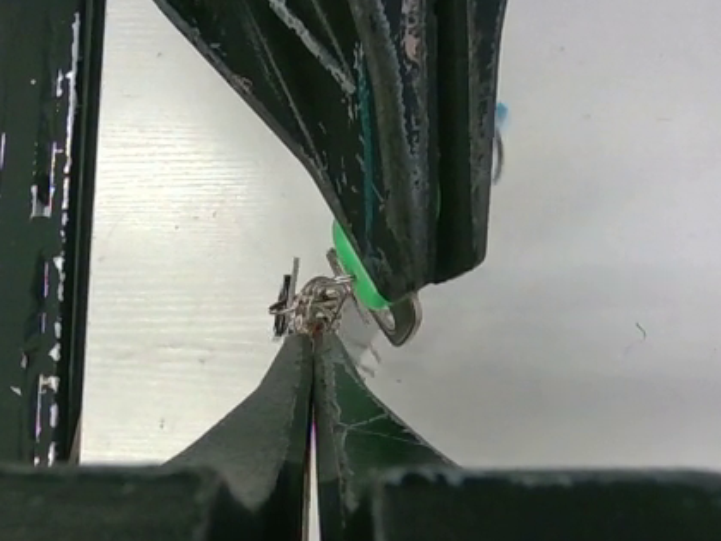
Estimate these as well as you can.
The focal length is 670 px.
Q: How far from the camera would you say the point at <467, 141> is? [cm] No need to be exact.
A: 10 cm, roughly.
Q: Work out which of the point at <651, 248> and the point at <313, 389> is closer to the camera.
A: The point at <313, 389> is nearer.
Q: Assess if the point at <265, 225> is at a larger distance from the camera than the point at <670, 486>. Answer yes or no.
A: yes
